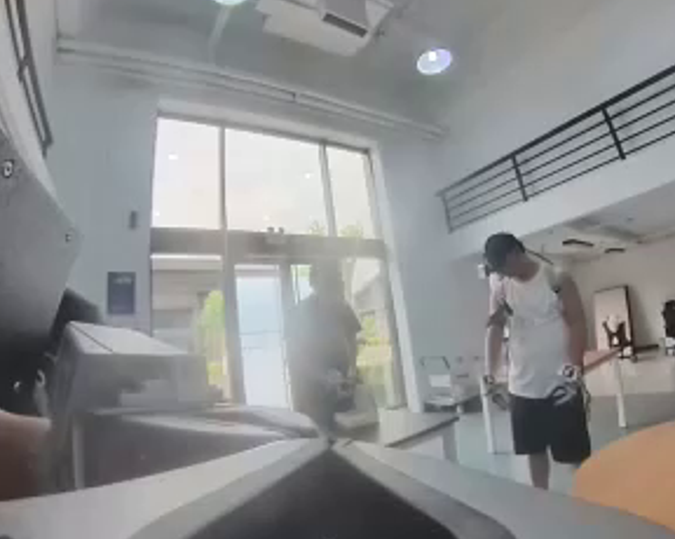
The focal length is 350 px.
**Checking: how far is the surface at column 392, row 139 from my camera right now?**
Roughly 6.99 meters

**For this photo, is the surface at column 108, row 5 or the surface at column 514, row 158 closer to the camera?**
The surface at column 108, row 5

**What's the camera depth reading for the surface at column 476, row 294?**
Roughly 7.26 meters

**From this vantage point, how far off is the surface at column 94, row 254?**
Roughly 3.86 meters

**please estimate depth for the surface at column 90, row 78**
Roughly 4.13 meters

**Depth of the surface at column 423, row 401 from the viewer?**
Roughly 6.01 meters

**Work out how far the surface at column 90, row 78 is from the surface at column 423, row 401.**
Roughly 7.47 meters

